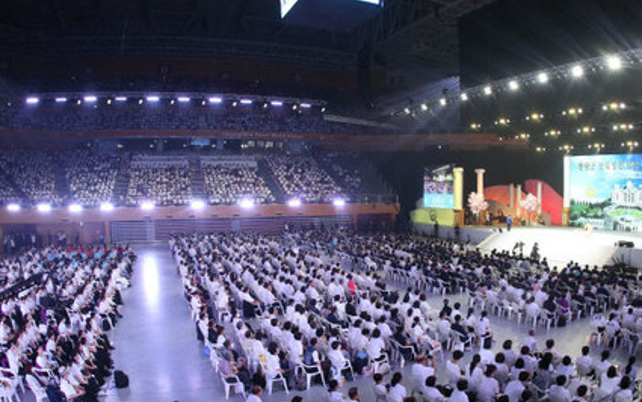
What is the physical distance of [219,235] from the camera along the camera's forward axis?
98.7 ft

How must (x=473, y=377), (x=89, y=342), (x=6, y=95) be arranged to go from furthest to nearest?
(x=6, y=95) > (x=89, y=342) > (x=473, y=377)

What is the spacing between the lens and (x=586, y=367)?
8.85 meters

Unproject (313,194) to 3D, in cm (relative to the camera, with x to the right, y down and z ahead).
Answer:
(-48, -48, 3592)

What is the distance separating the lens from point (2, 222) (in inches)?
1186

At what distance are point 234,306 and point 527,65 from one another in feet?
44.7

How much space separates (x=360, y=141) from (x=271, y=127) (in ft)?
24.0

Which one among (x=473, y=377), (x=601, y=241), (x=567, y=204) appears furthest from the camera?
(x=567, y=204)

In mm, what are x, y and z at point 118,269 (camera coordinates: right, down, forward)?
(-7467, 2561, 19149)

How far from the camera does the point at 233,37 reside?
121ft

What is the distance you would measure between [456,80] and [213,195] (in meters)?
19.5

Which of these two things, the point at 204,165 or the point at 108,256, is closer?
the point at 108,256

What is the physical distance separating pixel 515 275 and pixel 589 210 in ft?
46.6

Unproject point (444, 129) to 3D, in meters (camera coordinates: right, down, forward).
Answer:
(9.74, -5.62, 38.46)

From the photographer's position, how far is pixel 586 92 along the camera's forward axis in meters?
18.5

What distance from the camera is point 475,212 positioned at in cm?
3193

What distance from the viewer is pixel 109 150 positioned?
127 feet

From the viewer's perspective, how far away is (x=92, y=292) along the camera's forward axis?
15541 mm

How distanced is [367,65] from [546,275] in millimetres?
21216

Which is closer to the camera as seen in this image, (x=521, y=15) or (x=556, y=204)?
(x=521, y=15)

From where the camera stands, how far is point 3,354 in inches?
422

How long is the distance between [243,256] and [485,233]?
14.6 m
